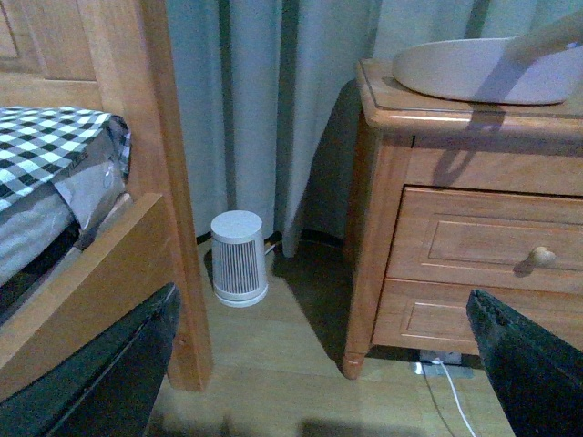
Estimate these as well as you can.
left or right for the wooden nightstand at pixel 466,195 Right
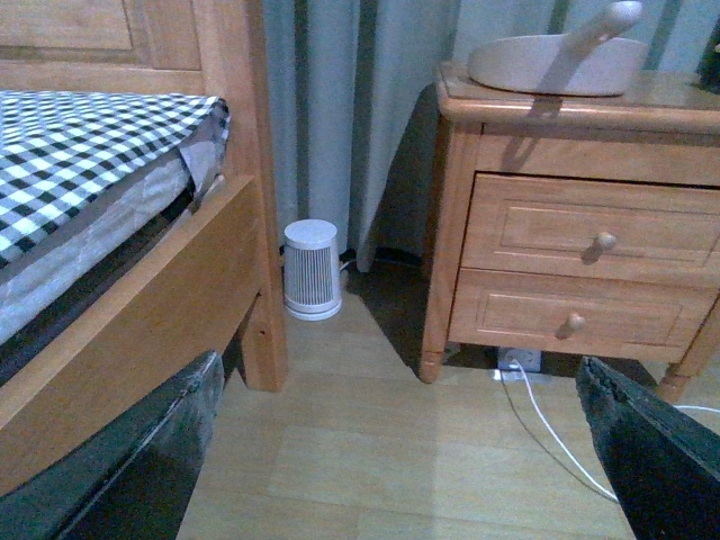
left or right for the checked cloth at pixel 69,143 Left
